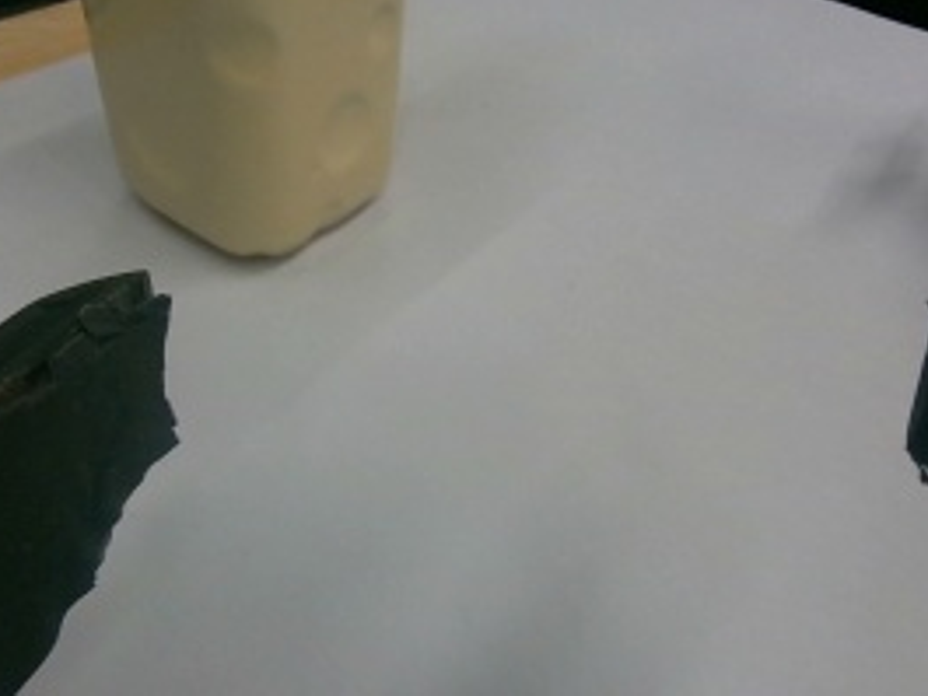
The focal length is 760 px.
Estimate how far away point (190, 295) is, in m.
0.26
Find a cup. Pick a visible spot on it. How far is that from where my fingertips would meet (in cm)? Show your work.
Where the fingertips would meet: at (530, 327), depth ≈ 11.4 cm
Cup: at (243, 54), depth ≈ 21.3 cm
Forward = object depth − fingertip depth = 21.3 − 11.4 = 9.9 cm
Right of the fingertips ≈ -7.2 cm
Down from the fingertips ≈ -7.0 cm
Distance = √(forward² + right² + down²) = √(9.9² + (-7.2)² + (-7.0)²) = 14.1 cm
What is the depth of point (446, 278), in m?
0.28
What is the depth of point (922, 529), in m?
0.23
